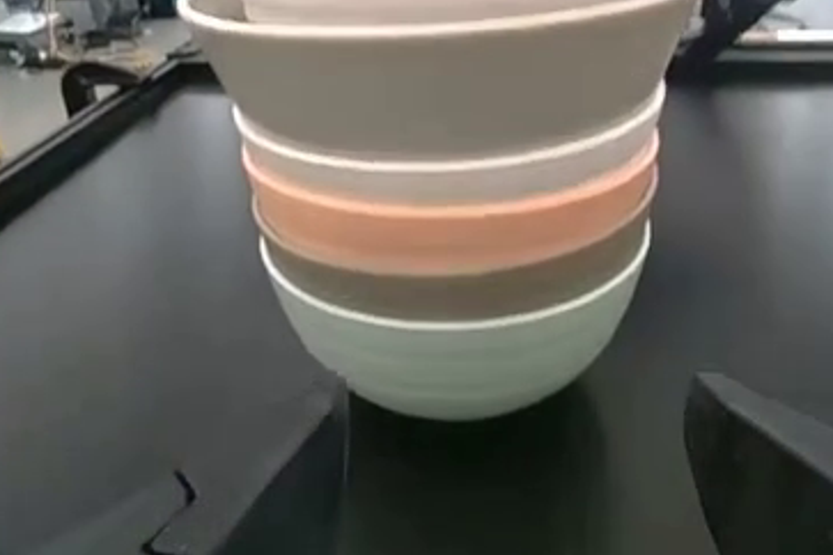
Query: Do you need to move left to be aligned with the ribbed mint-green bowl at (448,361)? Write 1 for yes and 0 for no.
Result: 1
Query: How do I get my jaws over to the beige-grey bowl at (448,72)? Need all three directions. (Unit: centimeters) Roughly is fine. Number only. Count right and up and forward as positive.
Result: -1, 4, 10
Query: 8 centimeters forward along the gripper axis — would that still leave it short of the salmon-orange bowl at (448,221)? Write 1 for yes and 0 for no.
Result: 1
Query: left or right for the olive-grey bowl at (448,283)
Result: left
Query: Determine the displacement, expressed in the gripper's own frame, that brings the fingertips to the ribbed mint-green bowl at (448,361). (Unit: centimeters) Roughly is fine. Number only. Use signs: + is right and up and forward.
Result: -1, -5, 12
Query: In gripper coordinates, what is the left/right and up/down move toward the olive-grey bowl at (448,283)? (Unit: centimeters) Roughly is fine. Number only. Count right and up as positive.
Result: -1, -2
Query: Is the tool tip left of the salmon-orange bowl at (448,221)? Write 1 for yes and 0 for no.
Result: 0
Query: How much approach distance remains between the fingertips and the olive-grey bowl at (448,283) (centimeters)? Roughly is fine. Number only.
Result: 12
